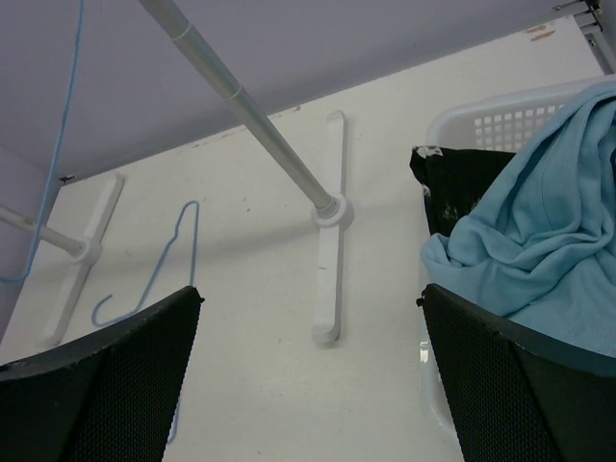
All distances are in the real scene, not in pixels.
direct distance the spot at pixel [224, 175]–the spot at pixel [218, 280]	8.1in
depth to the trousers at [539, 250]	11.1in
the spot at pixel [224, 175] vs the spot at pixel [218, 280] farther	the spot at pixel [224, 175]
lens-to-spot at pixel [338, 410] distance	16.9in
